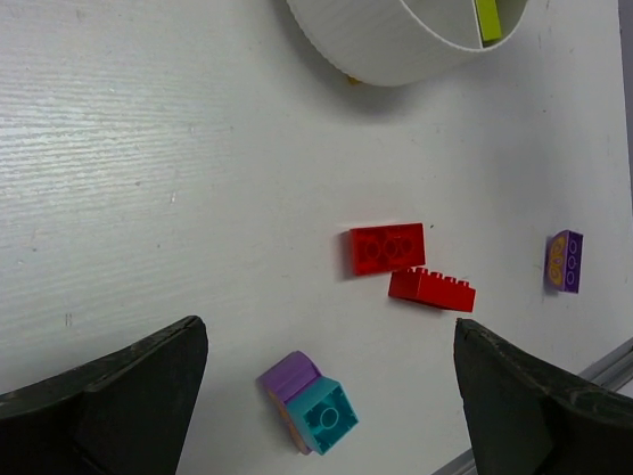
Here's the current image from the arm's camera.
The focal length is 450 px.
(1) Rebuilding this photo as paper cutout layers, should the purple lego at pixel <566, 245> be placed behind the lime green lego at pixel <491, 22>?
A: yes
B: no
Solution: A
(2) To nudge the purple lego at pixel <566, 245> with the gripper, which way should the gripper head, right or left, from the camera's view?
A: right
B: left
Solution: A
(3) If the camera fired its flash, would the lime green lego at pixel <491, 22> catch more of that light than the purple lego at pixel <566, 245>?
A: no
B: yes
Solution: B
